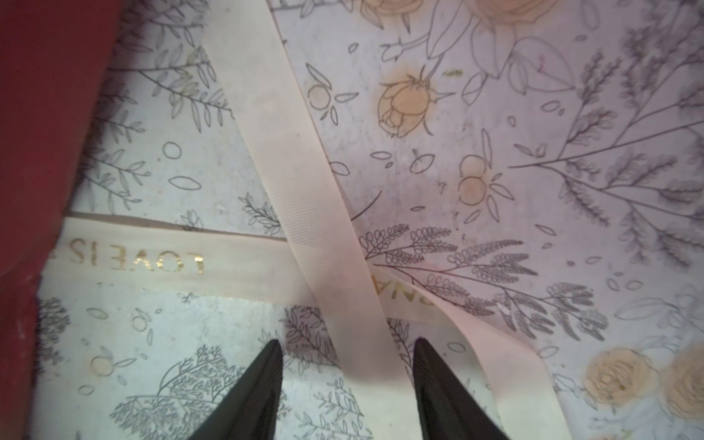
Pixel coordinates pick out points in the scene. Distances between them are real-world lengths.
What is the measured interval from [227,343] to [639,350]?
0.571 ft

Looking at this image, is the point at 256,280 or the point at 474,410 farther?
the point at 256,280

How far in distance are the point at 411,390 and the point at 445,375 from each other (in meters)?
0.043

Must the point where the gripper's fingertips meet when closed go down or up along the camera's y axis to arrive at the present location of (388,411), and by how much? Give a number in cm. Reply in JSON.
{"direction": "down", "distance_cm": 3.1}

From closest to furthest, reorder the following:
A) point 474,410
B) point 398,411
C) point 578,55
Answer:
point 474,410 < point 578,55 < point 398,411

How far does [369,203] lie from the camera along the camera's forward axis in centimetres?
9.2

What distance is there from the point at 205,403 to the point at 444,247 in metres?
0.118

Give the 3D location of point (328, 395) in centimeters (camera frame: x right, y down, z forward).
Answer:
(-0.8, 7.3, 10.7)

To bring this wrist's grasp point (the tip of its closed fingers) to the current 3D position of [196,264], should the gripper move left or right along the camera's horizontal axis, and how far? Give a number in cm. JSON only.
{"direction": "left", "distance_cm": 5.7}

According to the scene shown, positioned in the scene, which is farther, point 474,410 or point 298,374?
point 298,374

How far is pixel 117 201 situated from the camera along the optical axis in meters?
0.091

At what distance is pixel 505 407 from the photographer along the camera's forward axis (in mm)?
108

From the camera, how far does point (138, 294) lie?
0.097 metres

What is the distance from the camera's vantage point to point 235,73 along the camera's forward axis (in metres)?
0.084

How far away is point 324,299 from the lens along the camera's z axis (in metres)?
0.099

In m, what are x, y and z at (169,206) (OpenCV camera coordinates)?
(-0.066, -0.003, 0.091)

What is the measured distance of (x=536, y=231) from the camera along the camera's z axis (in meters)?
0.095

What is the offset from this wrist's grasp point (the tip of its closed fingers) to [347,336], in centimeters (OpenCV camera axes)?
(0.1, -0.3, 0.7)

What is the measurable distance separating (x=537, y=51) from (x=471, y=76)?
0.077 feet

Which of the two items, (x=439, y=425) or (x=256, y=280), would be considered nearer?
(x=439, y=425)

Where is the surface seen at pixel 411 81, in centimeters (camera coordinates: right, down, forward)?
(2.2, -4.3, 8.5)

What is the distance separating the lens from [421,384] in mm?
85

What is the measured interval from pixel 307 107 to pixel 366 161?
0.089 feet

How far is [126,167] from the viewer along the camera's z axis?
8.8 centimetres

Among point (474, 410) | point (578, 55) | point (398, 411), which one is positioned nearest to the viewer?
point (474, 410)

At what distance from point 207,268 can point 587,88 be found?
0.152 metres

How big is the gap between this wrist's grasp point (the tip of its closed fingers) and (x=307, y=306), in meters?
0.022
